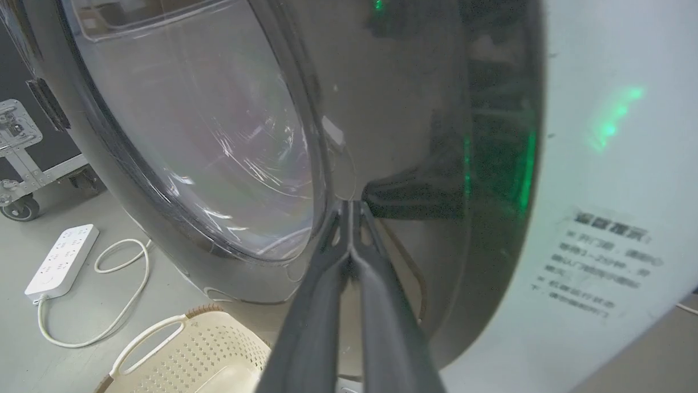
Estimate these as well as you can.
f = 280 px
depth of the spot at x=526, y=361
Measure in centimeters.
Approximately 14.9cm.
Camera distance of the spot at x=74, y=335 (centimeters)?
Approximately 57.3cm.
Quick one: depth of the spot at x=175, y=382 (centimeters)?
Approximately 45.1cm.
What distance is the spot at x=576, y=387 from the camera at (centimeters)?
Approximately 13.9cm.
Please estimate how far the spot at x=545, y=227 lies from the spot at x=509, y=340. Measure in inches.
Approximately 3.1in.
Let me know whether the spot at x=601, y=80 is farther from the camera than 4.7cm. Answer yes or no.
Yes.
